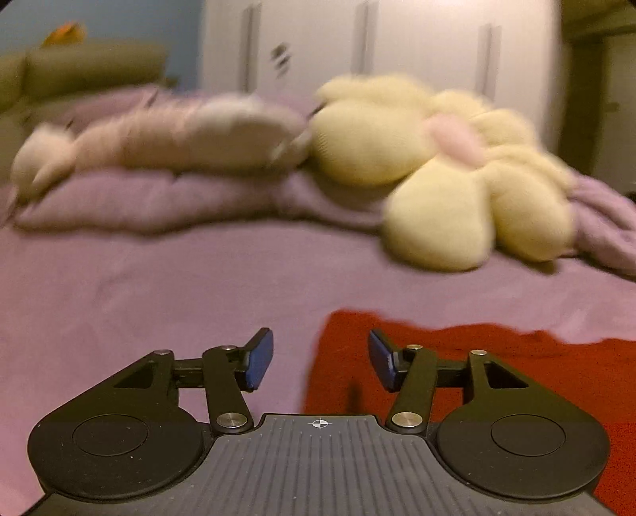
### hey which is further back, the cream flower-shaped cushion near (449, 179) or the red knitted garment near (523, 351)
Use a full sentence.
Of the cream flower-shaped cushion near (449, 179) and the red knitted garment near (523, 351), the camera is farther from the cream flower-shaped cushion.

### Estimate how far from the lens the pink pillow near (179, 135) is. Use a full sentence.
In camera coordinates, the pink pillow near (179, 135) has a depth of 40.8 centimeters.

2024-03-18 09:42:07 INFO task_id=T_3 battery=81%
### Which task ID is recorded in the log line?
The task ID is T_3.

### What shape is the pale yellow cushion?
It is shaped like a flower with rounded petals.

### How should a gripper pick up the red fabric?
Pinch a fold and lift gently.

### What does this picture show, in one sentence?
A gripper faces a bed with purple bedding, a red piece of fabric and some plush cushions, with white cupboards behind.

